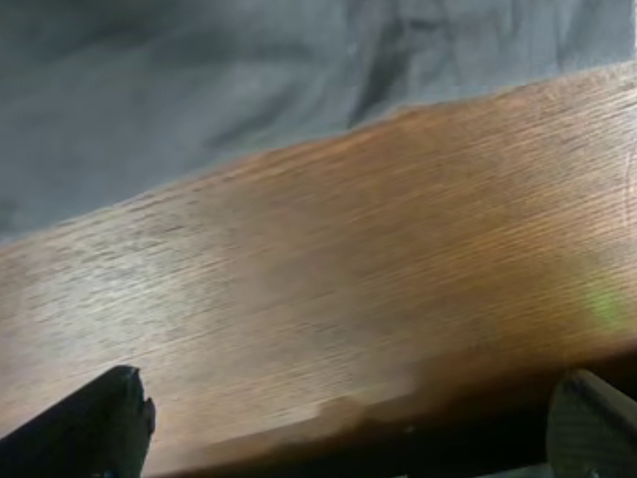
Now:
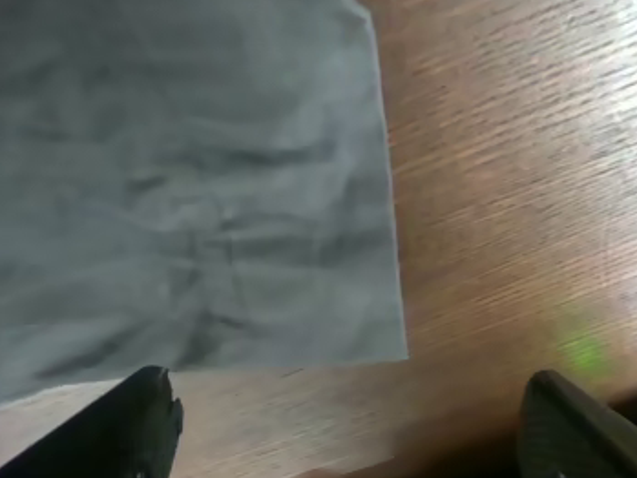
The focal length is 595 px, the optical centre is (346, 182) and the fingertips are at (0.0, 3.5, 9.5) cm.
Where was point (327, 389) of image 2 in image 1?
[355, 315]
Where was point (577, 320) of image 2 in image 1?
[598, 258]
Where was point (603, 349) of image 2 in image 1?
[621, 291]
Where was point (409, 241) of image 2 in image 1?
[442, 162]
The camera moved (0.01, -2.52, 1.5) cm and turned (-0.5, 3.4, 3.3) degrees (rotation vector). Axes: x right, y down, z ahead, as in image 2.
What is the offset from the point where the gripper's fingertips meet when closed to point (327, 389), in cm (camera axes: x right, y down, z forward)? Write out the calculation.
Match in image 1: (355, 315)
Lens distortion: small
Corrected for the turn = (355, 315) rotated by (0.5, -3.4, -3.3) degrees = (327, 310)
Disparity in y = 310 - 389 = -79 px
Pixels from centre = 310 - 182 = 128 px
Depth = (focal length * move down - pixels from centre * move ahead) / disparity = (595 * (-2.52) - 128 * 1.5) / (-79) = (-1499.4 - 192) / (-79) = -1691.4 / (-79) = 21.4 cm
Right of the camera = (x - centre x) * depth / focal length = (327 - 346) * 21.4 / 595 = -0.7 cm
Down from the camera = (y - centre y) * depth / focal length = (389 - 182) * 21.4 / 595 = 7.4 cm
Offset = (right, down, depth) - fingertips = (-0.7, 7.4, 21.4) - (0.0, 3.5, 9.5) = (-0.7, 3.9, 11.9) cm
Would the fingertips close on that exact spot? no
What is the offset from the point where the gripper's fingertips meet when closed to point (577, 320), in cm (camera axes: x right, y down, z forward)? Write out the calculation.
Match in image 1: (598, 258)
Lens distortion: small
Corrected for the turn = (598, 258) rotated by (0.5, -3.4, -3.3) degrees = (561, 238)
Disparity in y = 238 - 320 = -82 px
Pixels from centre = 238 - 182 = 56 px
Depth = (focal length * move down - pixels from centre * move ahead) / disparity = (595 * (-2.52) - 56 * 1.5) / (-82) = (-1499.4 - 84) / (-82) = -1583.4 / (-82) = 19.3 cm
Right of the camera = (x - centre x) * depth / focal length = (577 - 346) * 19.3 / 595 = 7.5 cm
Down from the camera = (y - centre y) * depth / focal length = (320 - 182) * 19.3 / 595 = 4.5 cm
Offset = (right, down, depth) - fingertips = (7.5, 4.5, 19.3) - (0.0, 3.5, 9.5) = (7.5, 1.0, 9.8) cm
Would the fingertips close on that exact spot? no
